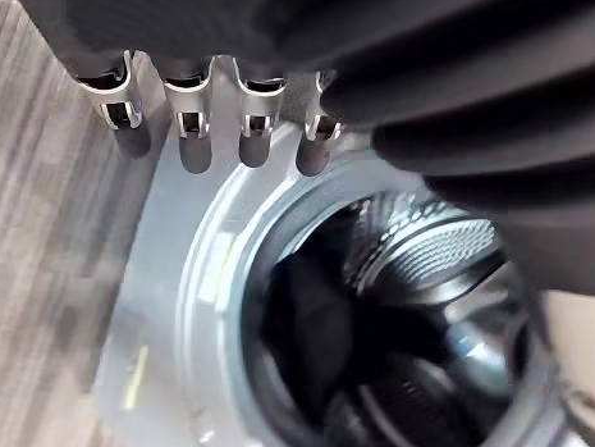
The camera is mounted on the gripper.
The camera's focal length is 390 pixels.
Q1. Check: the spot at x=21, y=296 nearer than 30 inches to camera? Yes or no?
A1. yes

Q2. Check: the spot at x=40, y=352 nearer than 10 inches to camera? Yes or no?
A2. no

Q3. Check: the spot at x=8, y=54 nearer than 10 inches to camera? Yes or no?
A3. no

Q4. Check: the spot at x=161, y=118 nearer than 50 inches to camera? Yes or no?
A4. yes

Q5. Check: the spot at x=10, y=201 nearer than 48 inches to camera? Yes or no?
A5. yes

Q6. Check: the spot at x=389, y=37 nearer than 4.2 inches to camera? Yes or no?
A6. yes

